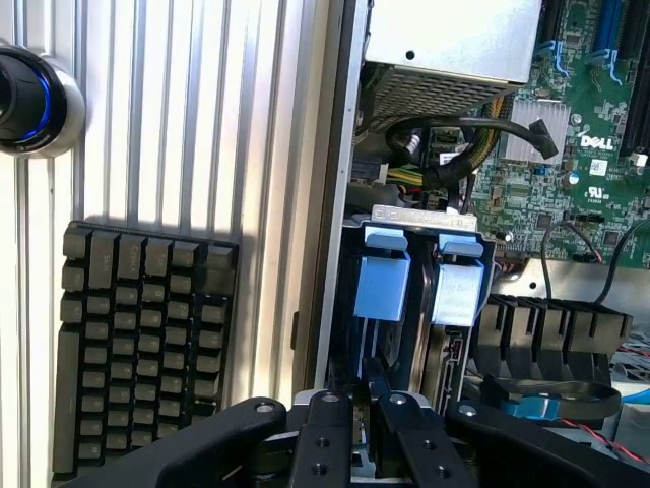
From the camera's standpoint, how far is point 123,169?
0.977ft

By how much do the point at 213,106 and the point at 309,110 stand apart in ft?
0.232

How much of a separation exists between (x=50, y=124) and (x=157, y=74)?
8.0cm

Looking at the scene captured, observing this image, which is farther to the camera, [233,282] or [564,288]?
[564,288]

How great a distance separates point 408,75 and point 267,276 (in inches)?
7.95

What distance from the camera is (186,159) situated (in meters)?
0.299

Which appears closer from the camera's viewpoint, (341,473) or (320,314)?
(341,473)

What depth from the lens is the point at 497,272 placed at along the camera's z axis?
0.299m

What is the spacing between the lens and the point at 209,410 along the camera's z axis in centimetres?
29.7

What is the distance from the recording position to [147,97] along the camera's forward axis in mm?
291

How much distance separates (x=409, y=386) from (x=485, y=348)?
8.0cm

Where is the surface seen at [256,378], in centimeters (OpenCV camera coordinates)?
(-5.6, 10.7, 32.8)

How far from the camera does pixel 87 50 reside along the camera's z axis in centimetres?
28.3

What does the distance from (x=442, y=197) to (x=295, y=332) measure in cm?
15.3

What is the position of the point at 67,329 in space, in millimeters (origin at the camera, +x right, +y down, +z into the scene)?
(-183, 58, 281)

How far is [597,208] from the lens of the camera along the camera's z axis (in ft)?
1.000

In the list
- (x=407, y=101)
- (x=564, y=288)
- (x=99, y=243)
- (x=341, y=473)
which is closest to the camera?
(x=341, y=473)

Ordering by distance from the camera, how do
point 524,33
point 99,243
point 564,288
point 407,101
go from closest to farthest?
point 524,33 → point 407,101 → point 99,243 → point 564,288

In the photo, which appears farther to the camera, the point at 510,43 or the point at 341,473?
the point at 510,43

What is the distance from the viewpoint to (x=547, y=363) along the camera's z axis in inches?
9.36

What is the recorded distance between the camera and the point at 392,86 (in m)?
0.167

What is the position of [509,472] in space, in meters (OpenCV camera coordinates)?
(0.040, 0.049, 0.086)

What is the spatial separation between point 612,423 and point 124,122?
1.267 feet
